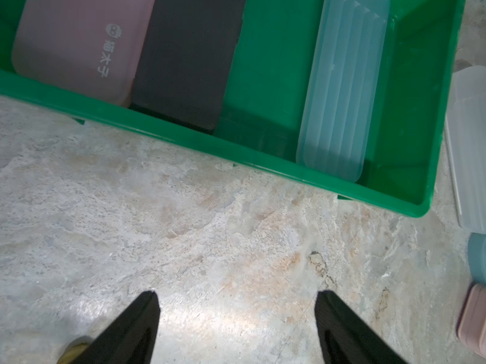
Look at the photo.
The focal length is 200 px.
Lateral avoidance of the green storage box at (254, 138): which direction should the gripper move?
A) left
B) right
A
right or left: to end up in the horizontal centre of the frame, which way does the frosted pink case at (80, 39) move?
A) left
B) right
B
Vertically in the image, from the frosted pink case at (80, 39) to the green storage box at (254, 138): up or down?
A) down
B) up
A
